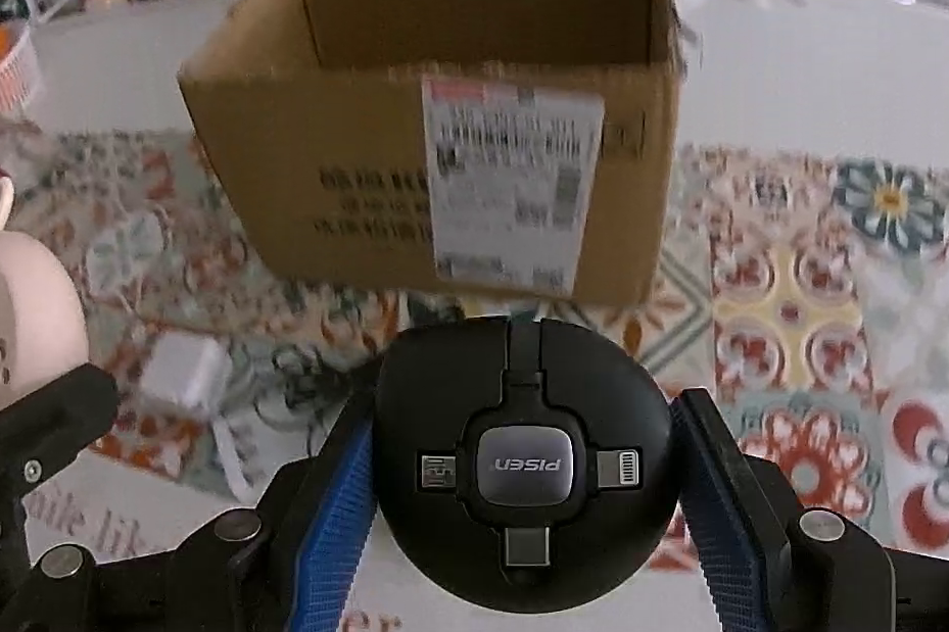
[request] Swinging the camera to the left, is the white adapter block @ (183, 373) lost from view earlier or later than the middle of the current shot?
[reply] later
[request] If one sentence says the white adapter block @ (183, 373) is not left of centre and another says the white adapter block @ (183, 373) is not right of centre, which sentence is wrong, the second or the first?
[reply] the first
